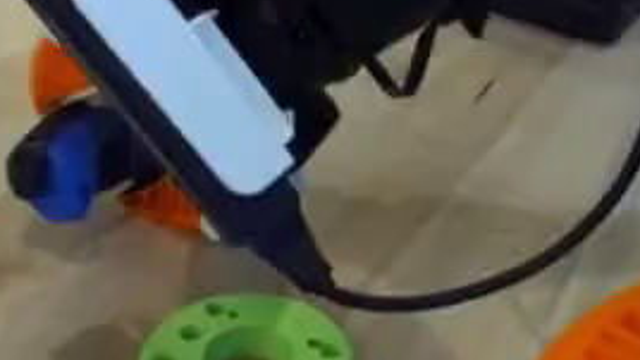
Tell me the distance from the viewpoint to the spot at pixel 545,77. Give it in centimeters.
70.4 centimeters
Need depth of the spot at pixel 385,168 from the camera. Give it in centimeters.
55.9 centimeters
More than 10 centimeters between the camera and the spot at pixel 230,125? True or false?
True
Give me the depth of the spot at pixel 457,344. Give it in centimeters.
41.8 centimeters
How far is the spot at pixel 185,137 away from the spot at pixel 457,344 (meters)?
0.191 meters
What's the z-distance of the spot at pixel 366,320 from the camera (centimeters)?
43.1 centimeters
